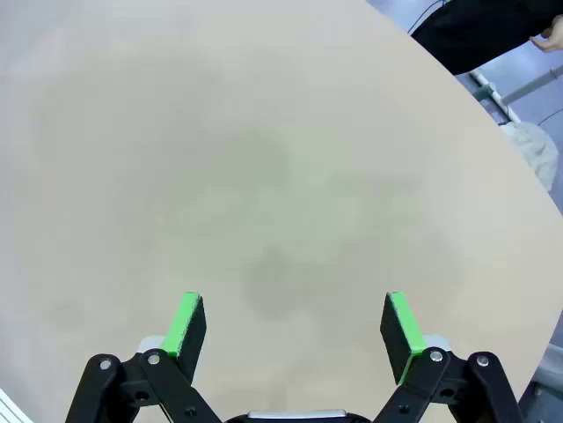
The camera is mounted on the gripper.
Operator: What's the range from the camera to the point at <475, 367>?
[A] 8 cm
[B] 13 cm
[C] 35 cm
[D] 22 cm
Robot: A
Operator: Which has more distance from the camera: the point at <452, 220> or the point at <47, 283>?
[A] the point at <47, 283>
[B] the point at <452, 220>
Robot: B
Operator: distance camera the point at <320, 173>
[A] 13 cm
[B] 6 cm
[C] 3 cm
[D] 28 cm
Robot: D
Operator: Give the 3D distance separating the point at <26, 115> and the point at <260, 106>.
[A] 24 cm
[B] 49 cm
Robot: A
